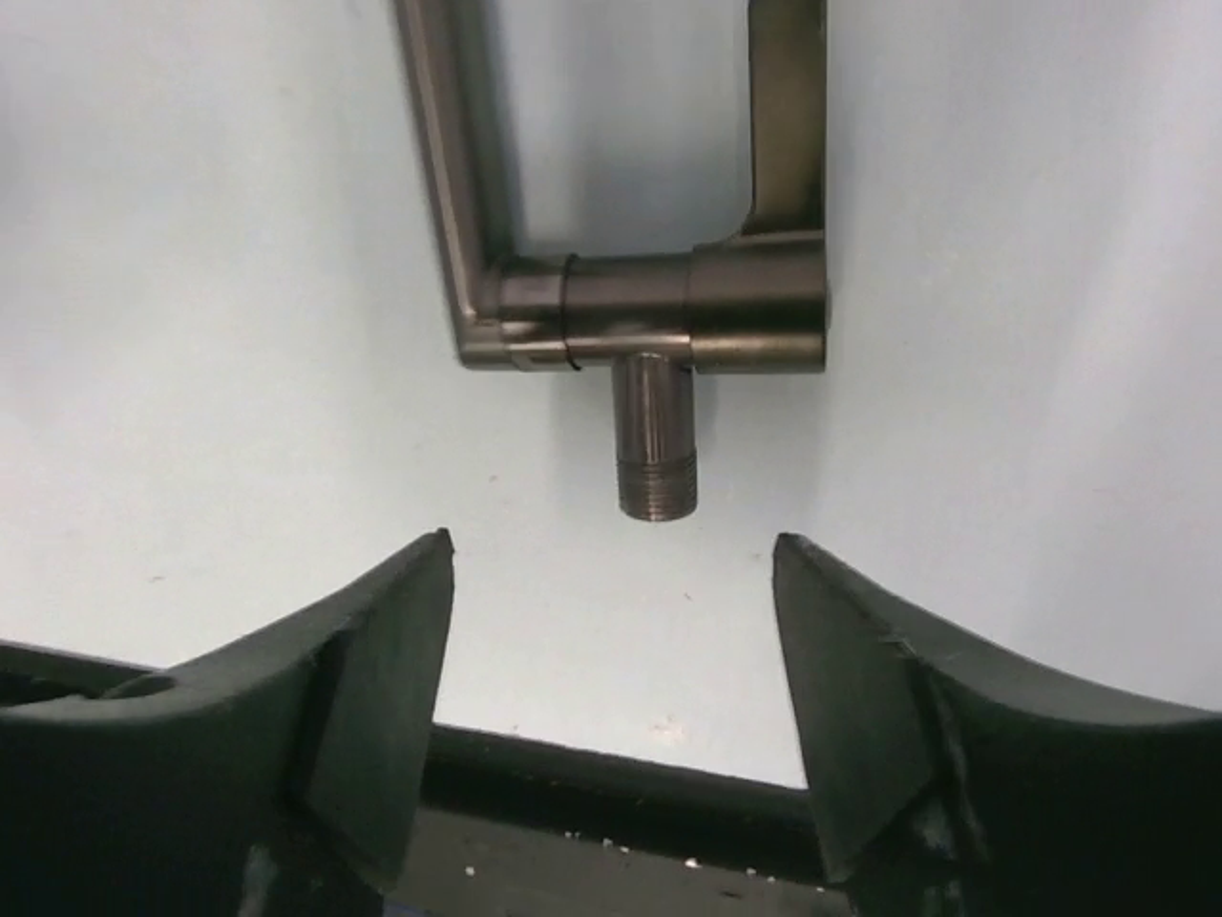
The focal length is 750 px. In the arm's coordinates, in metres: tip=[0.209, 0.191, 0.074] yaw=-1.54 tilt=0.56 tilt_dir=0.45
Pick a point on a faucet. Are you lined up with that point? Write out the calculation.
Faucet: at (739, 304)
Going straight down, the gripper lands at: (647, 485)
Gap right in the picture ≈ 0.019 m
Gap up in the picture ≈ 0.042 m
Picture right, in the arm's axes = (cos(yaw), sin(yaw)) = (cos(-1.54), sin(-1.54)) = (0.031, -1.000)
Picture up, in the arm's axes = (-sin(yaw), cos(yaw)) = (1.000, 0.031)
Move = gap right × picture right + gap up × picture up = 0.019 × (0.031, -1.000) + 0.042 × (1.000, 0.031) = (0.043, -0.018) m
New position = tip + move = (0.209, 0.191) + (0.043, -0.018) = (0.252, 0.173) m
Distance to move = √(0.043² + (-0.018)²) = 0.047 m
Lined up (within 0.02 m)? 0.047 ≥ 0.02, so no
